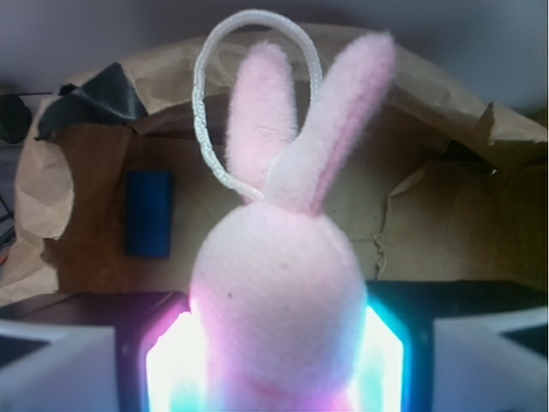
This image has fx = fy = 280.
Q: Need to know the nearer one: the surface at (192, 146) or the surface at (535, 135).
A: the surface at (535, 135)
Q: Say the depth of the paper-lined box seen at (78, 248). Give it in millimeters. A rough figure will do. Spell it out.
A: one hundred seventy-five millimetres
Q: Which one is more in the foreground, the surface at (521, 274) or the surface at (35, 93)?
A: the surface at (521, 274)
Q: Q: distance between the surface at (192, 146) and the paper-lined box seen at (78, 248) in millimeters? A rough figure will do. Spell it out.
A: one hundred five millimetres
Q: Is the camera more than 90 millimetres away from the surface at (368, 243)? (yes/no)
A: yes
